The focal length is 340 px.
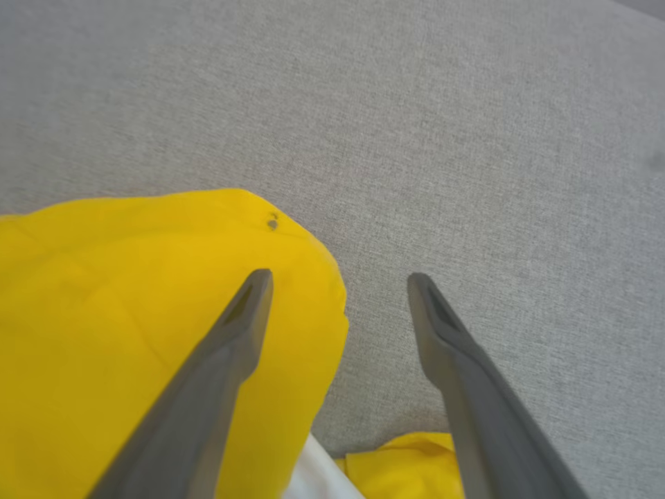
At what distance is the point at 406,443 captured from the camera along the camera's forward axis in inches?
6.11

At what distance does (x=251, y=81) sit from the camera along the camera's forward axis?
18.1 cm

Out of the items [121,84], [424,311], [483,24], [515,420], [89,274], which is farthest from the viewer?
[483,24]

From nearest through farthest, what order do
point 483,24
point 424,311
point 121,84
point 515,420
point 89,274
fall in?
point 515,420 < point 424,311 < point 89,274 < point 121,84 < point 483,24

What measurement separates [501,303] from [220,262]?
13.8 centimetres

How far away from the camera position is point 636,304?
18.4 cm

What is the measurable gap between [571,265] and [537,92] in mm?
104

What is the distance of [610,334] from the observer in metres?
0.179

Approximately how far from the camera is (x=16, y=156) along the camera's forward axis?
0.162 meters

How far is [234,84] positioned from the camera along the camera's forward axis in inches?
7.09

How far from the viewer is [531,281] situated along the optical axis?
178 mm

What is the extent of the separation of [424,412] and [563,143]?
168mm

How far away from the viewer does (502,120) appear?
194 millimetres

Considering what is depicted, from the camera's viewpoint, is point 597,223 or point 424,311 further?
point 597,223

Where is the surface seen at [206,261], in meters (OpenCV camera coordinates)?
(-0.049, 0.005, 0.133)

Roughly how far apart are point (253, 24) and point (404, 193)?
12.8 cm

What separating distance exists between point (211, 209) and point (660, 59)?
30.7 centimetres

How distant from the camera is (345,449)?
0.158 metres

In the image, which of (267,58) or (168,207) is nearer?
(168,207)

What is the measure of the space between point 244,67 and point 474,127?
0.131 m

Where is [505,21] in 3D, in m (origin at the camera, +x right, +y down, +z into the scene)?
(0.109, -0.144, 0.212)

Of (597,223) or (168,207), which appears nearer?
(168,207)

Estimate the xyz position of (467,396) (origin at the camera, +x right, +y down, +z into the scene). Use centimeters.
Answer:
(2.7, 2.9, 6.9)
